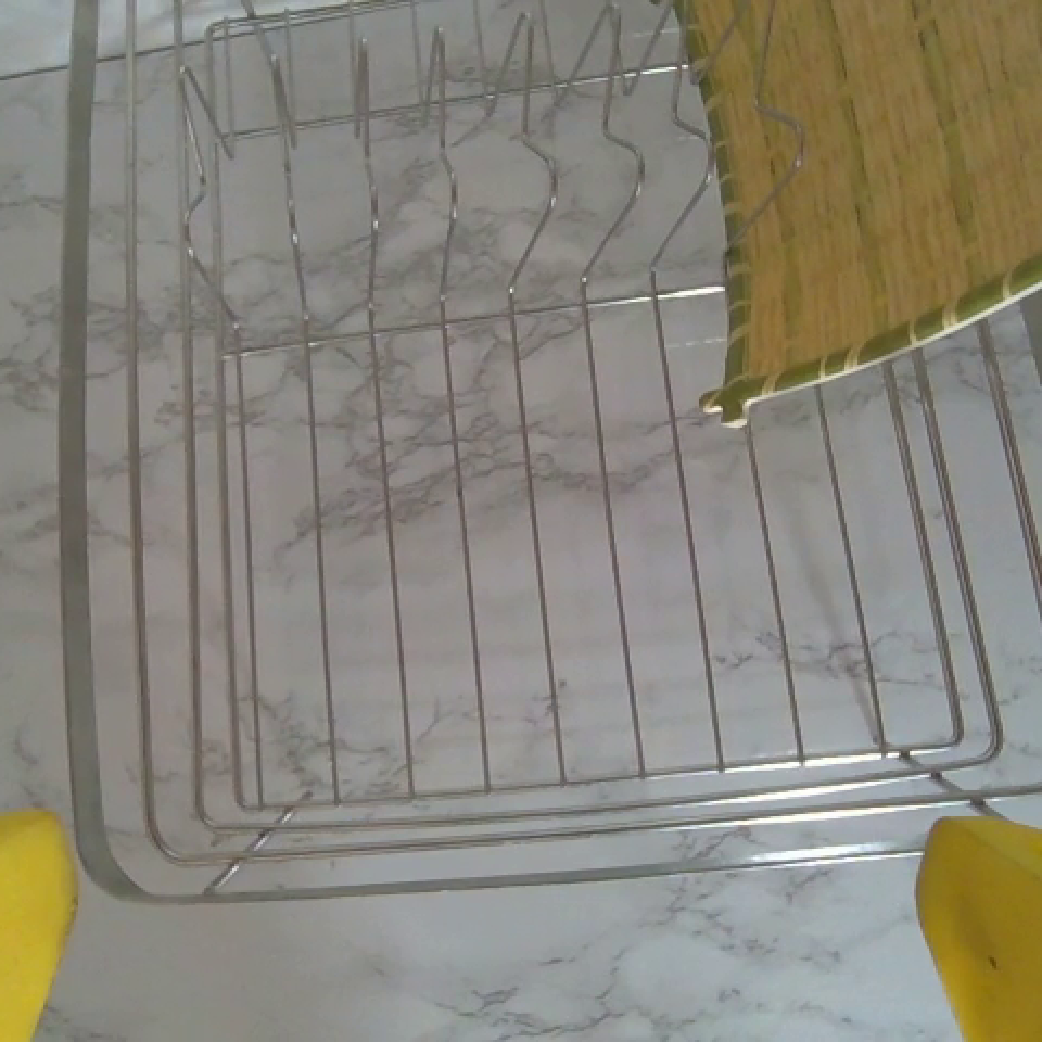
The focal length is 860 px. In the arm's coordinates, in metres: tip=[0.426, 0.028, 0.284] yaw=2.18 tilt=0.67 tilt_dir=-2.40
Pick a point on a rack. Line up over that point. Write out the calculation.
Rack: pixel (439, 608)
Spot straight below the gripper: (561, 763)
Offset right in the picture ~ -0.052 m
Offset up in the picture ~ 0.065 m
Picture right, in the arm's axes = (cos(yaw), sin(yaw)) = (cos(2.18), sin(2.18)) = (-0.572, 0.820)
Picture up, in the arm's axes = (-sin(yaw), cos(yaw)) = (-0.820, -0.572)
Move = offset right * picture right + offset up * picture up = -0.052 * (-0.572, 0.820) + 0.065 * (-0.820, -0.572) = (-0.024, -0.080) m
Goal = tip + move = (0.426, 0.028) + (-0.024, -0.080) = (0.402, -0.052) m
Distance to move = sqrt((-0.024)**2 + (-0.080)**2) = 0.084 m
Lined up already (within 0.02 m)? 0.084 >= 0.02, so no
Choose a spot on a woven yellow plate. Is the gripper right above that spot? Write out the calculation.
Woven yellow plate: pixel (995, 140)
Spot straight below the gripper: (561, 763)
Offset right in the picture ~ 0.133 m
Offset up in the picture ~ 0.183 m
Picture right, in the arm's axes = (cos(yaw), sin(yaw)) = (cos(2.18), sin(2.18)) = (-0.572, 0.820)
Picture up, in the arm's axes = (-sin(yaw), cos(yaw)) = (-0.820, -0.572)
Move = offset right * picture right + offset up * picture up = 0.133 * (-0.572, 0.820) + 0.183 * (-0.820, -0.572) = (-0.226, 0.004) m
Goal = tip + move = (0.426, 0.028) + (-0.226, 0.004) = (0.200, 0.032) m
Distance to move = sqrt((-0.226)**2 + 0.004**2) = 0.226 m
Lined up (within 0.02 m)? 0.226 >= 0.02, so no
